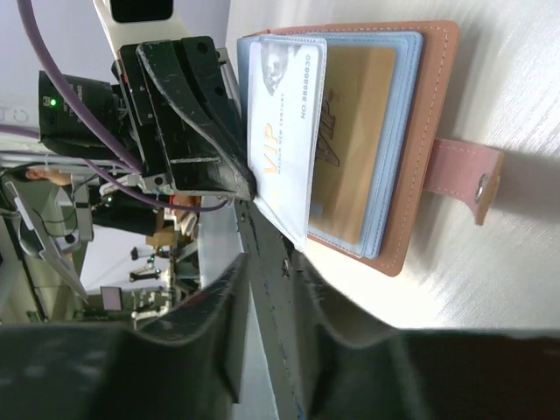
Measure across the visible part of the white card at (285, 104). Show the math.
Actual span ≈ 9.3 cm
Opposite edges: (279, 229), (289, 37)
Apparent span = √((289 − 279)² + (229 − 37)²) = 192 px
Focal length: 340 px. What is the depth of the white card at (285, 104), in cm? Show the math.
Distance = focal length × actual span / apparent span = 340 × 9.3 / 192 = 16.5 cm
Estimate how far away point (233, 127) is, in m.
0.215
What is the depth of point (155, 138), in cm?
24.6
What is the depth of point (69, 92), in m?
0.208
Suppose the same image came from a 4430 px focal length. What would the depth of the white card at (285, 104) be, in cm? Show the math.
Distance = focal length × actual span / apparent span = 4430 × 9.3 / 192 = 214.6 cm
